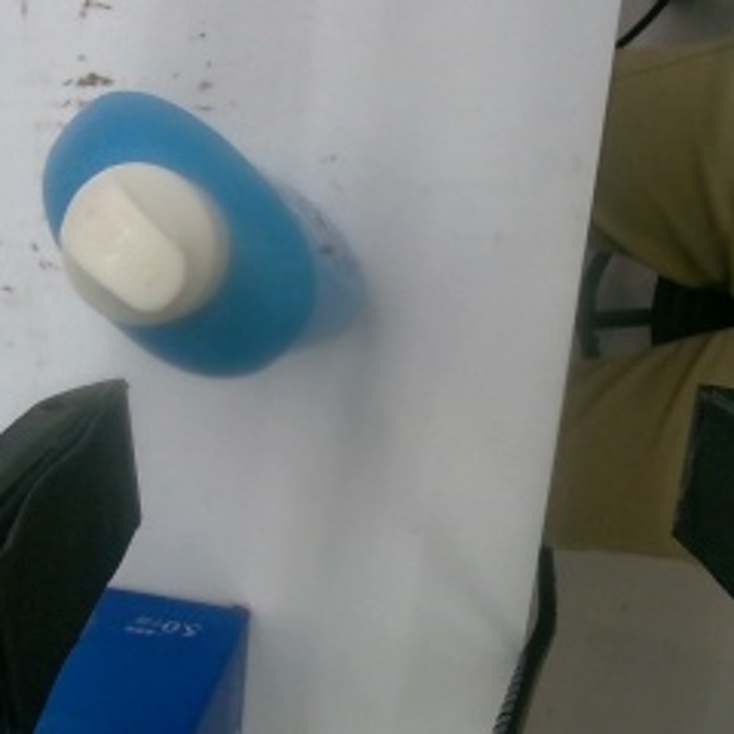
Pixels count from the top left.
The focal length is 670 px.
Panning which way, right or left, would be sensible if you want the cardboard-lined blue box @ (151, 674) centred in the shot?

left

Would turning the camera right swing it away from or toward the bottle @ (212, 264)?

away from

